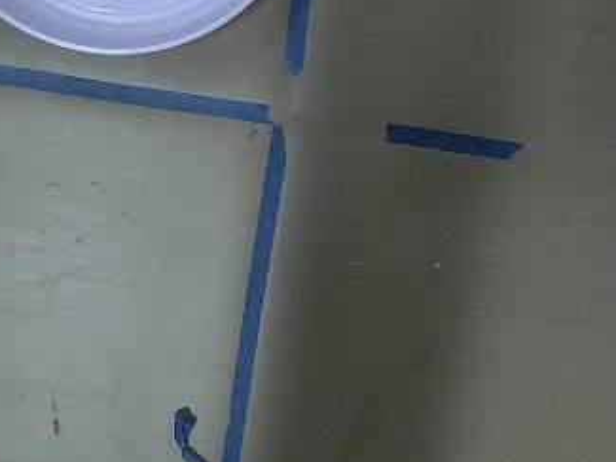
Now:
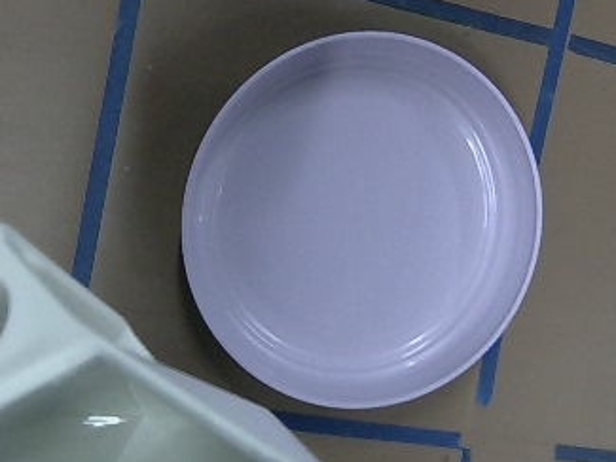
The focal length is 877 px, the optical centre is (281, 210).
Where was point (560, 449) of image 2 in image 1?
[393, 130]
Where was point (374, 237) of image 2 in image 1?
out of view
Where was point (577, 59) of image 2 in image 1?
out of view
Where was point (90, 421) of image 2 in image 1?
out of view
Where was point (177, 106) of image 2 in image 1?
out of view
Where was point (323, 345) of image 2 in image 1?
out of view
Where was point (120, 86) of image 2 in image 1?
out of view
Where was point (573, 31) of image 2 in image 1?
out of view
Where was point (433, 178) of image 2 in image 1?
out of view
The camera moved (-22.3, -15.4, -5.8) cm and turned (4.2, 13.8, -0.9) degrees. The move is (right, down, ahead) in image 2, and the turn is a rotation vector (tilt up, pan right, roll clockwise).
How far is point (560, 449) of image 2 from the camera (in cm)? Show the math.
Match in image 1: (393, 130)
Lens distortion: small
Corrected for the turn = (393, 130) rotated by (-4.2, -13.8, 0.9) degrees = (181, 195)
Disparity in x = 181 - 560 = -379 px
Pixels from centre = 181 - 281 = -100 px
Depth = (focal length × move right - pixels from centre × move ahead) / disparity = (877 × (-22.3) - (-100) × (-5.8)) / (-379) = (-19557.1 - 580) / (-379) = -20137.1 / (-379) = 53.1 cm
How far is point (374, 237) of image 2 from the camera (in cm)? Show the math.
Match in image 1: out of view, so can't triangulate
Depth by eye ≈ 48.1 cm
